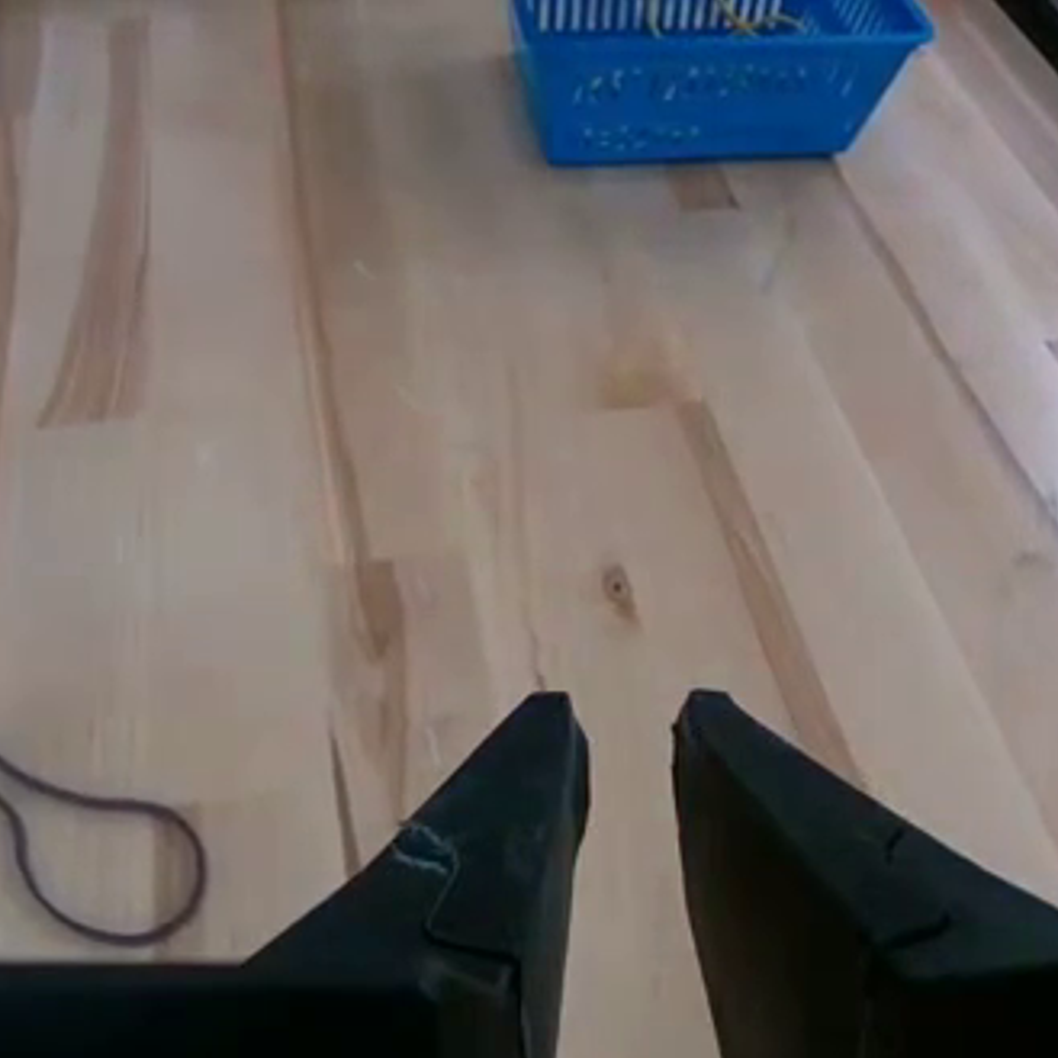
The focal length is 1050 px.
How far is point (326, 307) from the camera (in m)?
0.354
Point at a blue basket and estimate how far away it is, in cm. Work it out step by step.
Pixel: (693, 91)
Edges: (522, 80), (889, 80)
Apparent size = 889 - 522 = 367 px
Actual size ≈ 13.7 cm
Depth = focal length * actual size / apparent size = 1050 * 13.7 / 367 = 39.2 cm
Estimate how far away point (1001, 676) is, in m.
0.291
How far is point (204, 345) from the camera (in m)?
0.339
